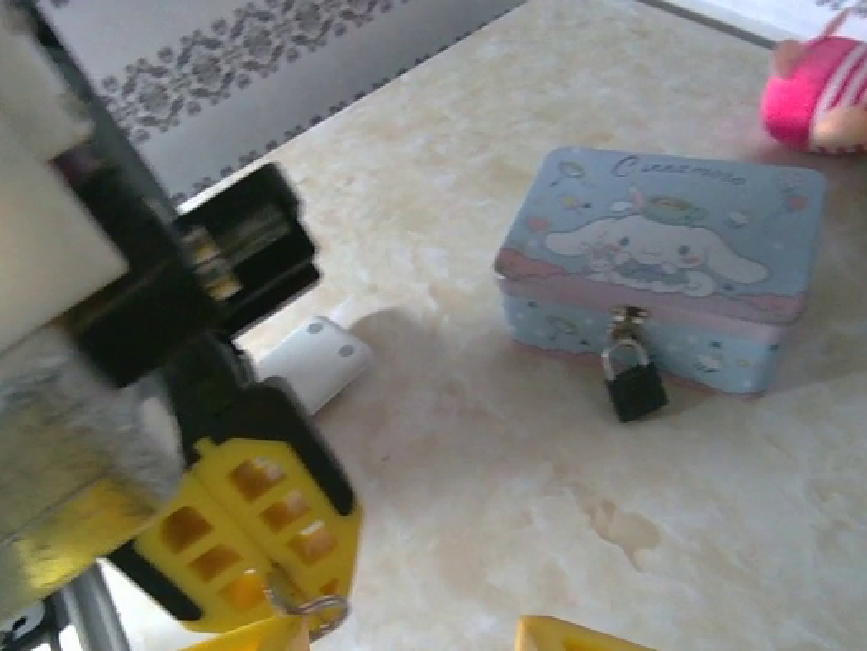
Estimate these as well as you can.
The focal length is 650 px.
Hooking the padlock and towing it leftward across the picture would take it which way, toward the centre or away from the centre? Toward the centre
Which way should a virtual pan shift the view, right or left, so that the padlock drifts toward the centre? Right
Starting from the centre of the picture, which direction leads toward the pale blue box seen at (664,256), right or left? Right
